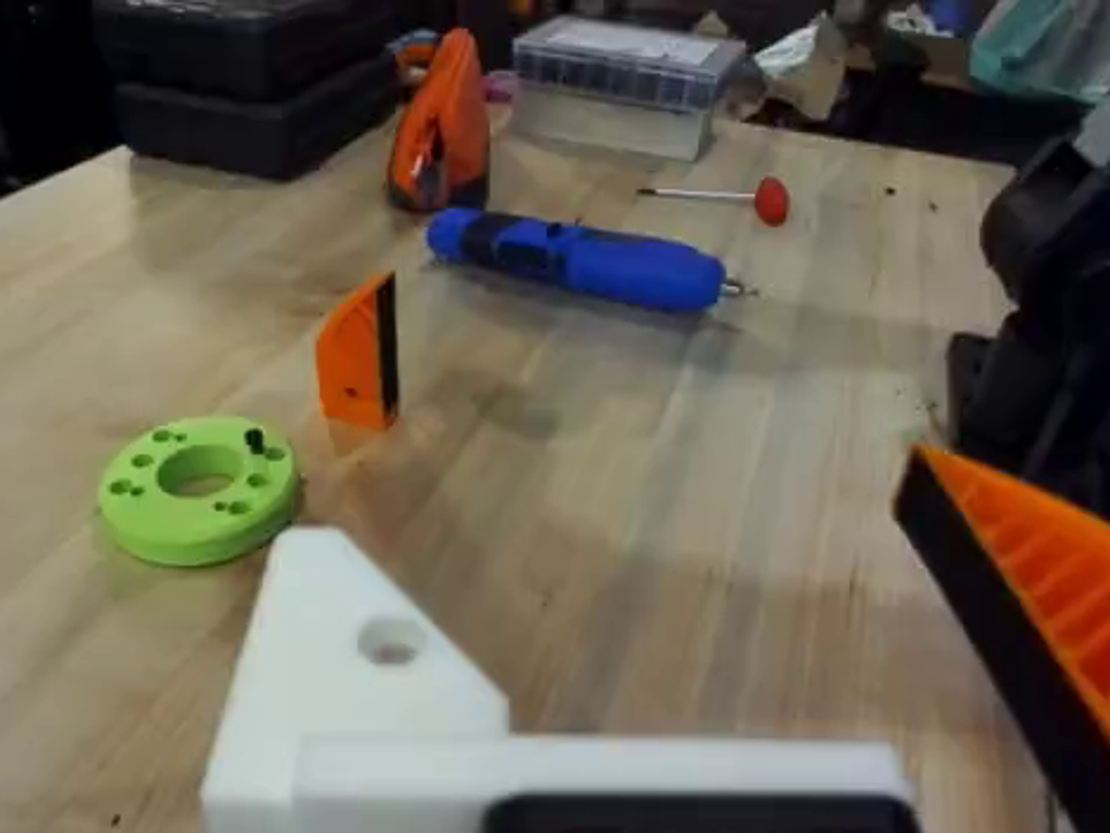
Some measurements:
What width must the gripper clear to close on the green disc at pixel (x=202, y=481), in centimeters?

It measures about 8.5 centimeters.

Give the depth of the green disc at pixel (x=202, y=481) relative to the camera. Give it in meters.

Approximately 0.421 meters.

